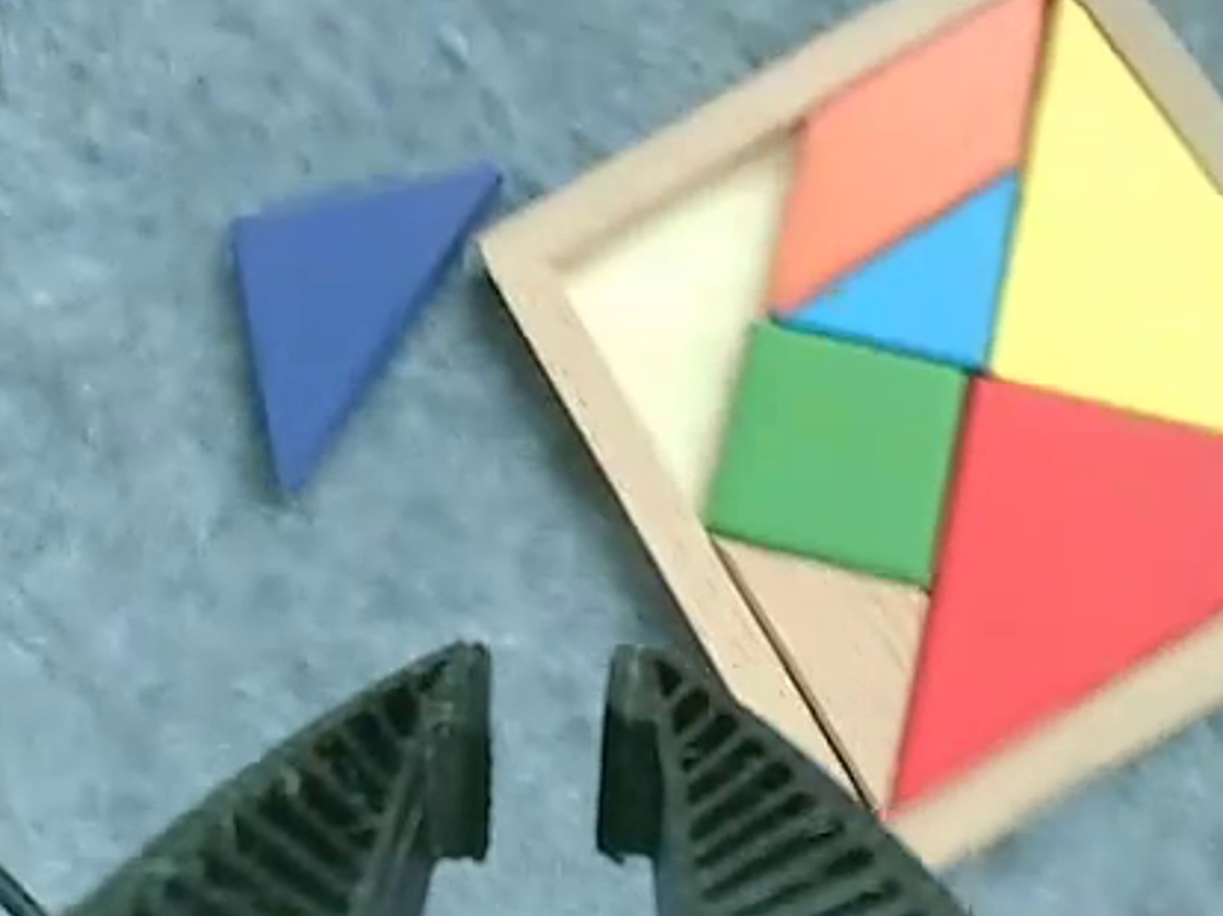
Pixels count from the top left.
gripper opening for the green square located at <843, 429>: 1.4 inches
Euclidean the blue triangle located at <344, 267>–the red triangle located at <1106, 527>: 5.2 inches
